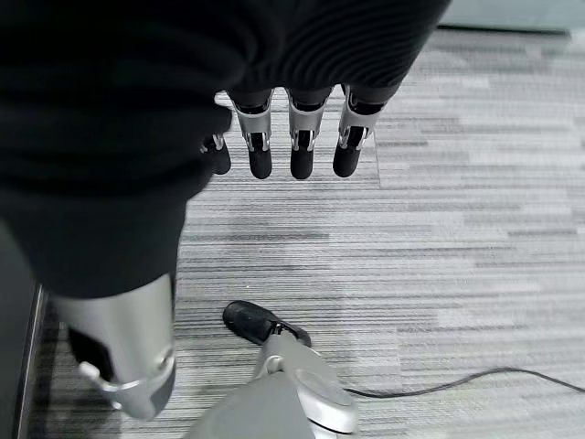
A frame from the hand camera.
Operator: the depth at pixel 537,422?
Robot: About 22.0 in from the camera.
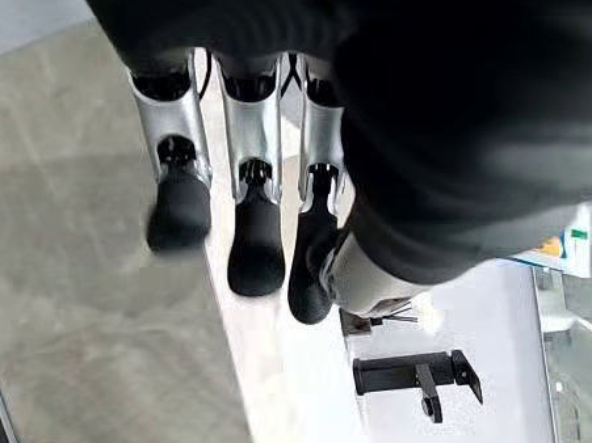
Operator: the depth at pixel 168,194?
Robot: About 4.8 in from the camera.
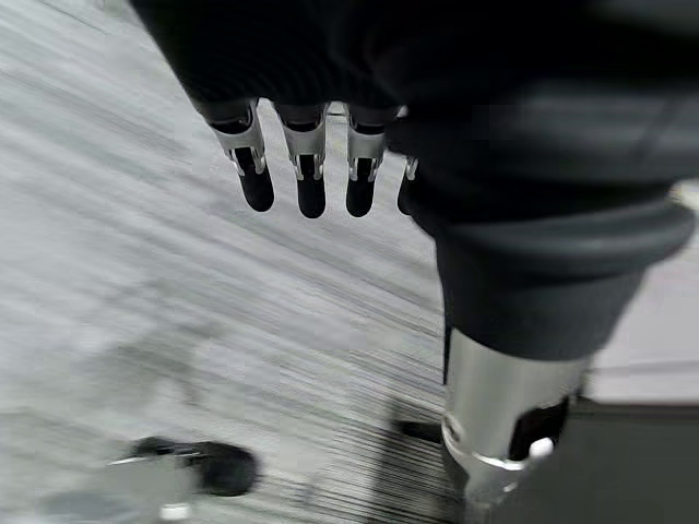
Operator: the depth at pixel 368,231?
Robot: About 28.7 in from the camera.
